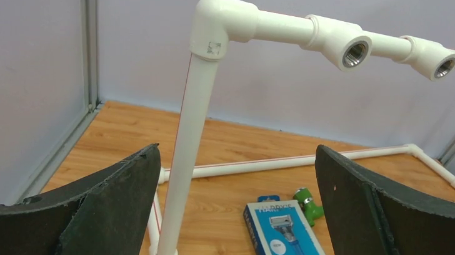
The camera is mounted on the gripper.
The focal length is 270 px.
distance left right from fingers to the box located at (285, 243), in mm? Reply in plain English. The lateral shift required before the jaws line up with the box located at (285, 243) is 80 millimetres to the right.
How far in front of the end effector tip, along its axis, is the box located at (285, 243), in mm? Reply in plain English. The remaining forward travel before the fingers are even with the box located at (285, 243) is 45 millimetres.
